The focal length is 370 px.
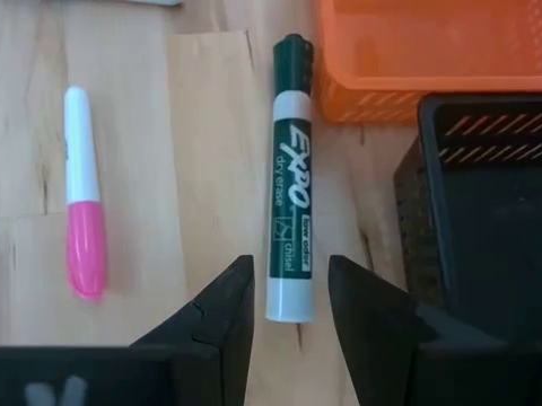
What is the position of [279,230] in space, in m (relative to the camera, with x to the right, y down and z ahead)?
(0.003, 0.011, 0.142)

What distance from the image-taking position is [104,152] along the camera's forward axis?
0.154 meters

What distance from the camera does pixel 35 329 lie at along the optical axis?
0.140 meters

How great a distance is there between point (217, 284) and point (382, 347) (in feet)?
0.122

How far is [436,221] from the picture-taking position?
112 mm

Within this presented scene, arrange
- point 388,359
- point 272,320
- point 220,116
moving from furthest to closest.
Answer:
point 220,116, point 272,320, point 388,359

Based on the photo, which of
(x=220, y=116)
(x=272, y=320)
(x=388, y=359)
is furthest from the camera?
(x=220, y=116)

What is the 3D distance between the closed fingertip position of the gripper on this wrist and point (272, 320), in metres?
0.038

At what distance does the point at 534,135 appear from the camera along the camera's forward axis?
14.3cm

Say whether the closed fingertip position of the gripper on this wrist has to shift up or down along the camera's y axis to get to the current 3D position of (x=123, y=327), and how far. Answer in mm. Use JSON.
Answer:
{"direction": "down", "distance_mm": 31}

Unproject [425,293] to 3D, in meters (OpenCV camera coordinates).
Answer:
(0.054, 0.032, 0.130)

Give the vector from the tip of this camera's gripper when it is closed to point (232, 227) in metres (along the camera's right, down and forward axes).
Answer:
(-0.023, -0.009, 0.046)

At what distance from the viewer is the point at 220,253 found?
154 mm

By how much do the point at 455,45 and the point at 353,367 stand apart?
165 millimetres

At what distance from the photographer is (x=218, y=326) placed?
0.064 metres

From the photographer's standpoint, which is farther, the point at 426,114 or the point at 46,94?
the point at 46,94

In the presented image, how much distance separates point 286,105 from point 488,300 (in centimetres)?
12.1

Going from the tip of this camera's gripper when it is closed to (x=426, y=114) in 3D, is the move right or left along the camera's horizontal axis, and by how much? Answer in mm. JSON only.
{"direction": "right", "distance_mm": 42}

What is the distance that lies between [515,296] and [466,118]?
89mm

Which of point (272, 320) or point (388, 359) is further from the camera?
point (272, 320)

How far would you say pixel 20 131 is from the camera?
0.497ft

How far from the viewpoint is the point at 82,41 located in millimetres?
161

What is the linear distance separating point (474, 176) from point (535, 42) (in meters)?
0.081

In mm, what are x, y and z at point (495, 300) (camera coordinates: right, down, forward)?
(97, 43, 162)

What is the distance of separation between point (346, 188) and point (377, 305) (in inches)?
3.77

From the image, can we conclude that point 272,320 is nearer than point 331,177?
Yes

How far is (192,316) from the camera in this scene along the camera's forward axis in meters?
0.068
